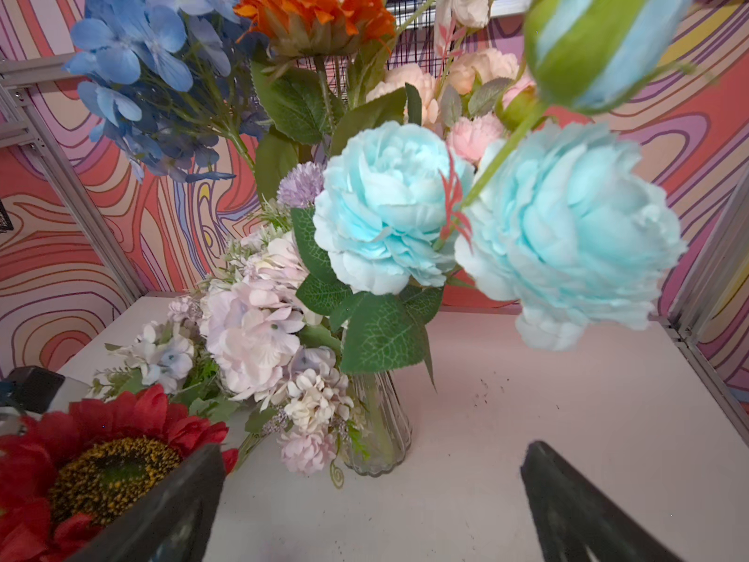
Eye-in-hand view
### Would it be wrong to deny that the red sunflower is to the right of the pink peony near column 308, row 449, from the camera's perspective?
No.

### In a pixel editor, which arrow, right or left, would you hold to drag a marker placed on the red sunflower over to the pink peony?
Right.

